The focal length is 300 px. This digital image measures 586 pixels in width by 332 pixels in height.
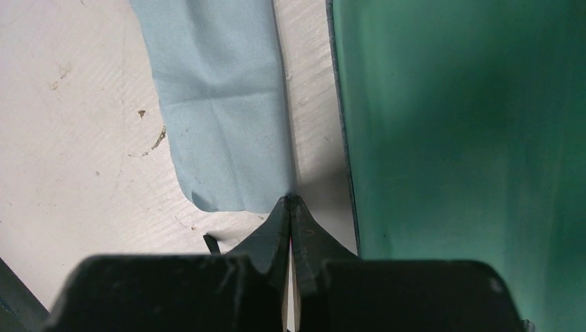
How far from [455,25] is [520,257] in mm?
93

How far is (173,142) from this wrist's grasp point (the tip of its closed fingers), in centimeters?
6.9

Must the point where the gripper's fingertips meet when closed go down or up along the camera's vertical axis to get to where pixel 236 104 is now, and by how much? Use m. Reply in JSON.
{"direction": "up", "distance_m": 0.046}

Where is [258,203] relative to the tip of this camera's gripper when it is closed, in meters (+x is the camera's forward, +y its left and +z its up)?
(0.006, 0.016, -0.002)

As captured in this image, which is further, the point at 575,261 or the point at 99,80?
the point at 99,80

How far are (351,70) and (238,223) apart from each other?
102 millimetres

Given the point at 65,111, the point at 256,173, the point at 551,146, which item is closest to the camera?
the point at 551,146

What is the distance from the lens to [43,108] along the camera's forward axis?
184 mm

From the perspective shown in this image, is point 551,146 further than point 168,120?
No

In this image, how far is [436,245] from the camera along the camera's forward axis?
127 millimetres

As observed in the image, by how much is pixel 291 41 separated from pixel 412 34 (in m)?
0.05

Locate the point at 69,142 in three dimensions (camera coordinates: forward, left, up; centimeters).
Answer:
(18.7, 14.0, 1.4)

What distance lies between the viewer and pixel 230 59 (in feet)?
0.43

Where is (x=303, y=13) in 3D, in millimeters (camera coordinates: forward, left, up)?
(120, -5, 61)

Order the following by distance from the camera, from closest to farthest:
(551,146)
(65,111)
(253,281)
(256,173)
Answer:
1. (253,281)
2. (551,146)
3. (256,173)
4. (65,111)

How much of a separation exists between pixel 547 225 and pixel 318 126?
0.313ft

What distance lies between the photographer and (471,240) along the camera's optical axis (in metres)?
0.12

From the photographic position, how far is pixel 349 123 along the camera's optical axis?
126mm

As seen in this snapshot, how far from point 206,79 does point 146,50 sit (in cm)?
3.6

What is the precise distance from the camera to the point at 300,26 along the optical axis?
0.12 meters

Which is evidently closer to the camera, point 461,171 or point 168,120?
point 461,171

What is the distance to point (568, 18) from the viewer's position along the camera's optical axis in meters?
0.09

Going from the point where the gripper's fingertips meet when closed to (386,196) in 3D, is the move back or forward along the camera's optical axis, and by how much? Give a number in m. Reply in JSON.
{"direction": "back", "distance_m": 0.019}

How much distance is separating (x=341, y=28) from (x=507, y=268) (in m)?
0.12

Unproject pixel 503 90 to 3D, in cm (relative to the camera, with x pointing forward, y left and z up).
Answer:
(10.0, -7.2, 2.5)

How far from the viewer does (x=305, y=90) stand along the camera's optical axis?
13.1 centimetres

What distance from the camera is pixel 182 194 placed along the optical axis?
0.17 meters
